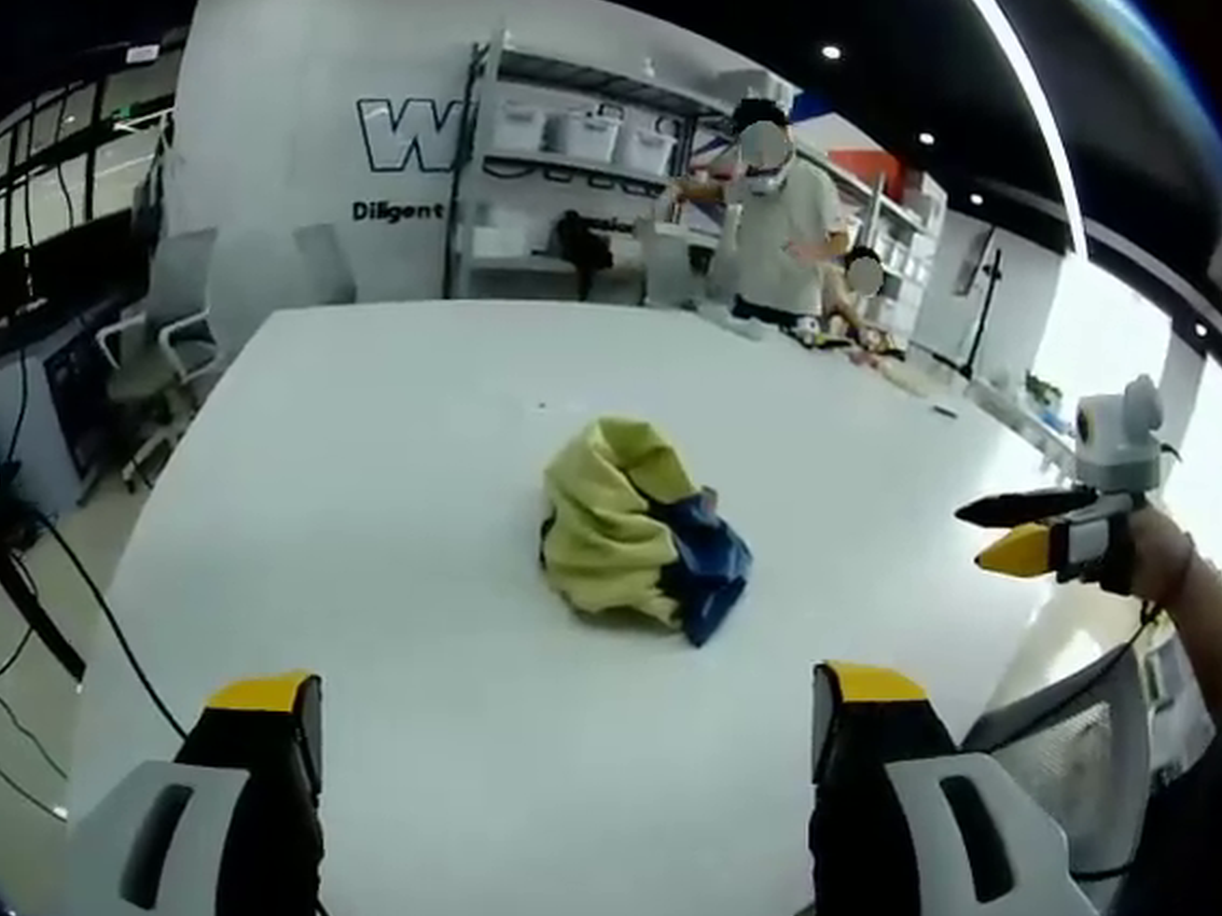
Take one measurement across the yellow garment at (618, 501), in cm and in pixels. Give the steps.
Actual size ≈ 14.3 cm
Endpoints: (603, 610), (630, 422)
Size in the image = sqrt((630 - 603)^2 + (610 - 422)^2) = 190 px
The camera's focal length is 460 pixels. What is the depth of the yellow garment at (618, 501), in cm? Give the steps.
Distance = focal length * actual size / size in the image = 460 * 14.3 / 190 = 34.6 cm
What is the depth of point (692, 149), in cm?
255.0
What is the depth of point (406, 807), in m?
0.185
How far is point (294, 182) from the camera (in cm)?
177.4
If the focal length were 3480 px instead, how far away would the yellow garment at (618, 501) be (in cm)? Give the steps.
Distance = focal length * actual size / size in the image = 3480 * 14.3 / 190 = 261.9 cm
